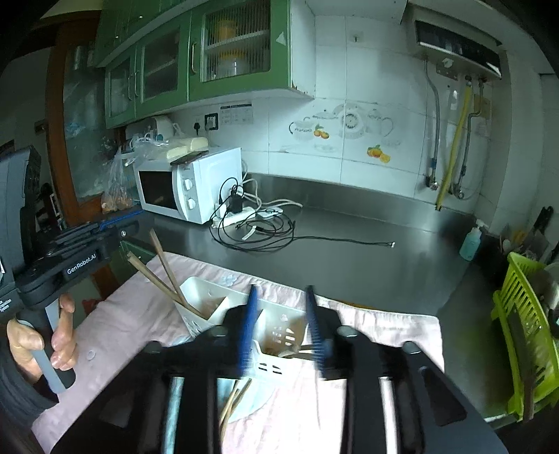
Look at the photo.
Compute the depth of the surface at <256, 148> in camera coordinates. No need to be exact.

0.93 metres.

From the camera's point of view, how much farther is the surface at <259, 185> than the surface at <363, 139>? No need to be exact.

0.26 metres.

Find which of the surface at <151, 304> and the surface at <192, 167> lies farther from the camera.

The surface at <192, 167>.

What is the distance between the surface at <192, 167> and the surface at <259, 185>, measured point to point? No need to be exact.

0.40 metres.

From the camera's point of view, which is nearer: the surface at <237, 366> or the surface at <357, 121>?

The surface at <237, 366>.

